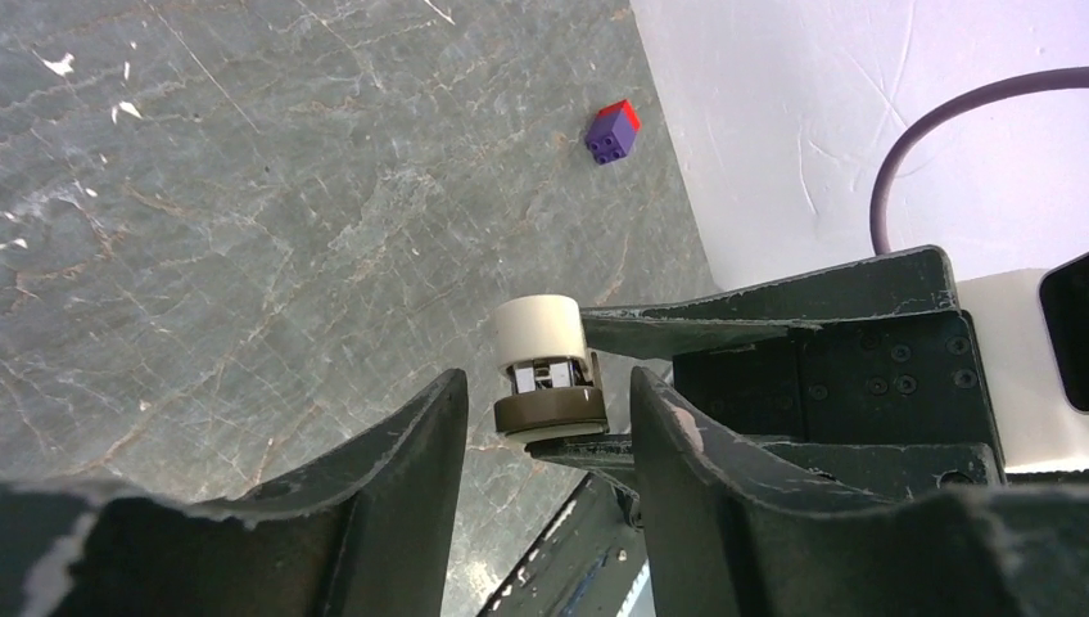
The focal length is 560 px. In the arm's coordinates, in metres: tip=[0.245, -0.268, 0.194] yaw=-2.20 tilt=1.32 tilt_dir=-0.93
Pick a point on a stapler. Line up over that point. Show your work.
Stapler: pixel (545, 337)
Spot straight below the gripper: (546, 379)
Gap right in the image ~ -0.002 m
Gap up in the image ~ 0.011 m
Image right, in the arm's axes = (cos(yaw), sin(yaw)) = (cos(-2.20), sin(-2.20)) = (-0.589, -0.808)
Image up, in the arm's axes = (-sin(yaw), cos(yaw)) = (0.808, -0.589)
Move = gap right * image right + gap up * image up = -0.002 * (-0.589, -0.808) + 0.011 * (0.808, -0.589) = (0.010, -0.005) m
Goal = tip + move = (0.245, -0.268) + (0.010, -0.005) = (0.255, -0.273) m
Length of the move = sqrt(0.010**2 + (-0.005)**2) = 0.011 m
Lined up before the move (within 0.02 m)? 0.011 < 0.02, so yes
